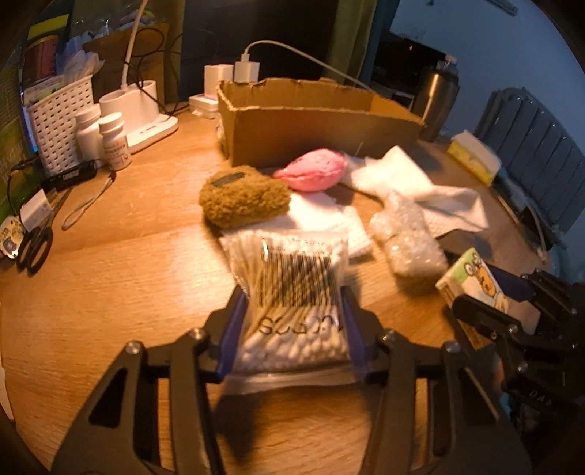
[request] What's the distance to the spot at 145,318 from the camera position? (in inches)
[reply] 4.3 in
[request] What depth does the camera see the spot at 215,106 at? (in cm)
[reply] 28.1 cm
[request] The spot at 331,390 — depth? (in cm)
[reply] 10.3 cm
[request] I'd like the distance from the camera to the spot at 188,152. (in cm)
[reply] 22.6 cm
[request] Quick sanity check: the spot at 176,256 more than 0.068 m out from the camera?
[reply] Yes
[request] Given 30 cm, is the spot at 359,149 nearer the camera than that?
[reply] Yes
